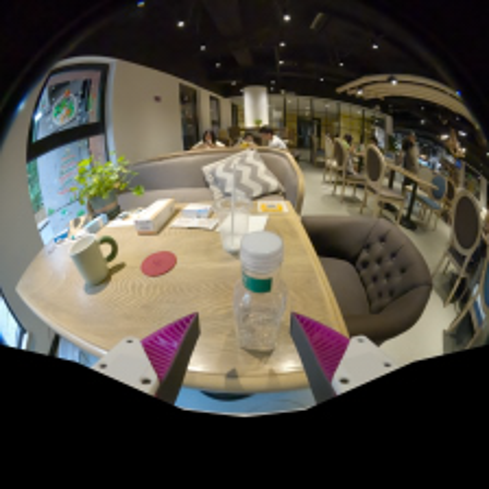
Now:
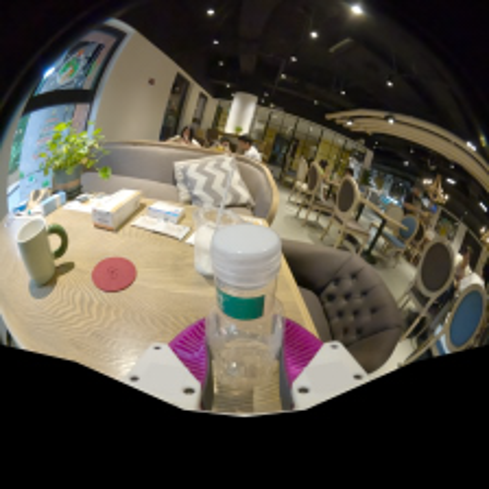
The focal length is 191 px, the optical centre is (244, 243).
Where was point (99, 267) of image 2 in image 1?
[146, 261]
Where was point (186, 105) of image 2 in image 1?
[200, 111]
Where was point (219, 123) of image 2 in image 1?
[238, 119]
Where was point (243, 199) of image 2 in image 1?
[273, 187]
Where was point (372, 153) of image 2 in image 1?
[391, 118]
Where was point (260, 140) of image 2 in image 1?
[283, 127]
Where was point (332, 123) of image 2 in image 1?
[345, 95]
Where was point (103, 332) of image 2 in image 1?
[150, 304]
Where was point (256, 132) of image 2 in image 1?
[276, 120]
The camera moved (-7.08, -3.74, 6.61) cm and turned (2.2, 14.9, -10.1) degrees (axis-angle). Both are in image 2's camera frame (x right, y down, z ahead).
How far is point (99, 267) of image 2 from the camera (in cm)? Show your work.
Same point in image 1: (146, 261)
Lens distortion: too large to triangulate
Depth by eye ≈ 27.0 cm
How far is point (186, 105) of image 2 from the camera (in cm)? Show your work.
Same point in image 1: (200, 111)
Lens distortion: too large to triangulate
Depth by eye ≈ 360.8 cm
